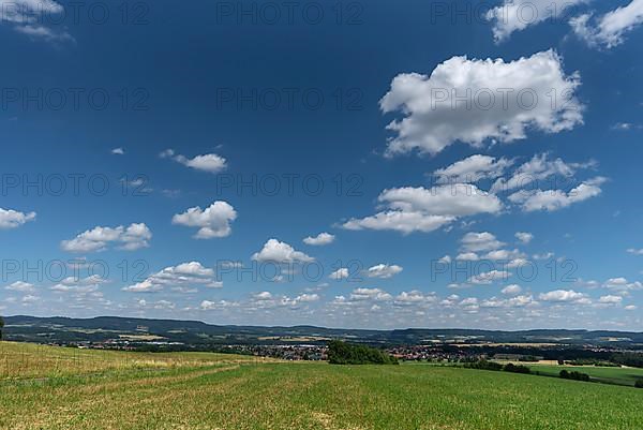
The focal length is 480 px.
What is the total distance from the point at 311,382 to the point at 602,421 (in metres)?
24.9

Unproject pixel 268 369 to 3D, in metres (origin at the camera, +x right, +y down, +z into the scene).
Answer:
(-7.28, 21.18, 65.94)

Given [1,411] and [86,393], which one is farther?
[86,393]

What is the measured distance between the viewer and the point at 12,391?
29.2 m

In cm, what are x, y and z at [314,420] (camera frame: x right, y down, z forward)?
(-33, 981, 2291)

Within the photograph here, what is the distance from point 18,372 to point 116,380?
772 centimetres

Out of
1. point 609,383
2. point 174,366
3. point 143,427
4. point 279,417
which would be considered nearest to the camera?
point 143,427

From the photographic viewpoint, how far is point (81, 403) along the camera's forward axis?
83.7 feet

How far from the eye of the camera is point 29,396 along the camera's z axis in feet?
90.2

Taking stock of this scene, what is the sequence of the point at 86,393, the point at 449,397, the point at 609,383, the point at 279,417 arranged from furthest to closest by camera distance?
1. the point at 609,383
2. the point at 449,397
3. the point at 86,393
4. the point at 279,417

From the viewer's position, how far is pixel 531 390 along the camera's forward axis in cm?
4675

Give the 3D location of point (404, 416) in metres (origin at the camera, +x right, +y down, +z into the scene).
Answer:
(4.28, 10.38, 24.77)

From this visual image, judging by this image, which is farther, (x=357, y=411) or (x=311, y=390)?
(x=311, y=390)

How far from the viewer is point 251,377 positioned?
160 ft

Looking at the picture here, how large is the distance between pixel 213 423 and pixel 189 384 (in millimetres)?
19223

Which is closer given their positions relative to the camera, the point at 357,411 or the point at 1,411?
the point at 1,411

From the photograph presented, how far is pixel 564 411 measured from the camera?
3180cm

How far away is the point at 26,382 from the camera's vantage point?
34.8 metres

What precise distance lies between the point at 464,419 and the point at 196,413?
1370cm

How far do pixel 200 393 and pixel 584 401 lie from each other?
30.6m

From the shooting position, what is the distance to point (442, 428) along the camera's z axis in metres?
22.0

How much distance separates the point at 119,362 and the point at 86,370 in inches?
384

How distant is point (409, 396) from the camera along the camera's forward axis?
34906 mm
